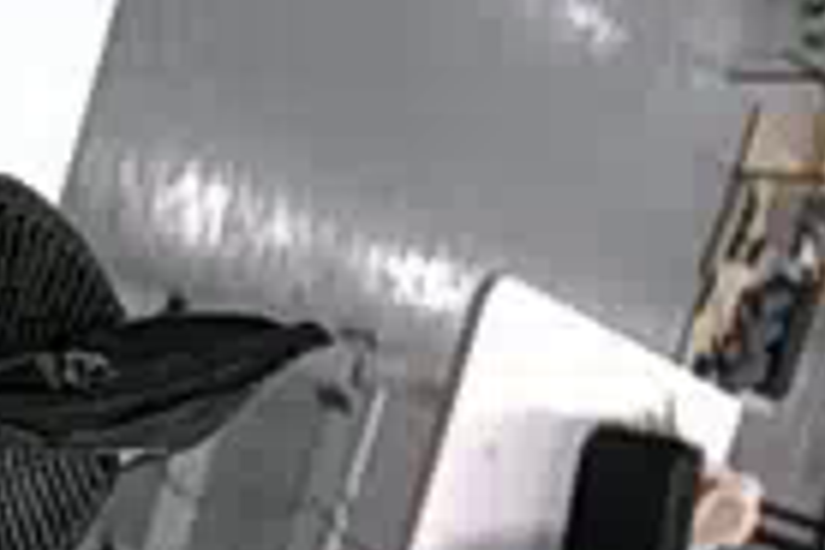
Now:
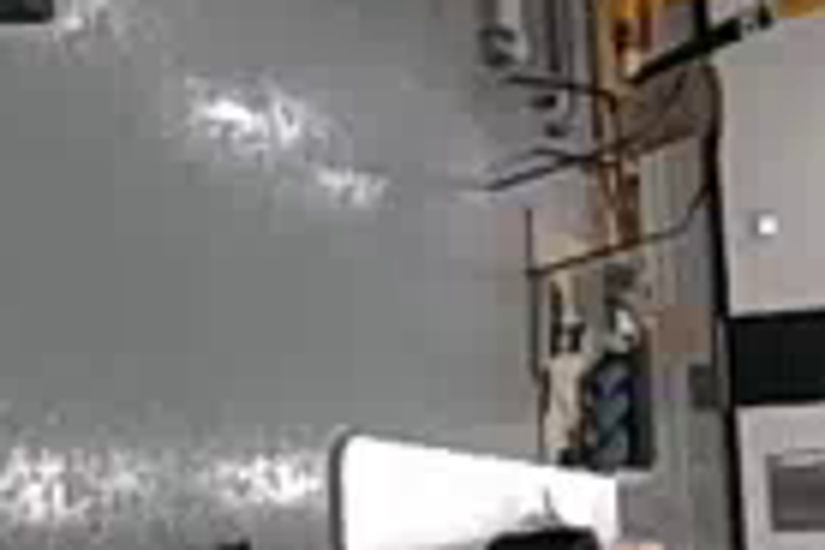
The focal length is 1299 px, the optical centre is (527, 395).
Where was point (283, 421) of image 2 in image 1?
[449, 225]
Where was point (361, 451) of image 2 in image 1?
[509, 294]
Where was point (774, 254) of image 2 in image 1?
out of view
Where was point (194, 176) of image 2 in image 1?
out of view
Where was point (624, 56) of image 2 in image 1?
out of view
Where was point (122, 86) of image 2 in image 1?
out of view
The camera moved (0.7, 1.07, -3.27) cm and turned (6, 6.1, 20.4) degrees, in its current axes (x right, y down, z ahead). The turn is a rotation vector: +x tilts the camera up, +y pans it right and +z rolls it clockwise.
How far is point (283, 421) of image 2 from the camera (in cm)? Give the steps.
In image 1: (449, 225)
Lens distortion: small
Corrected for the turn = (449, 225) rotated by (-6, -6.1, -20.4) degrees = (282, 420)
Disparity in x = 282 - 283 = -1 px, too small to triangulate
Depth ≈ 274.4 cm
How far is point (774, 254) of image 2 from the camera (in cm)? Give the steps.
In image 1: out of view, so can't triangulate
Depth ≈ 902.2 cm
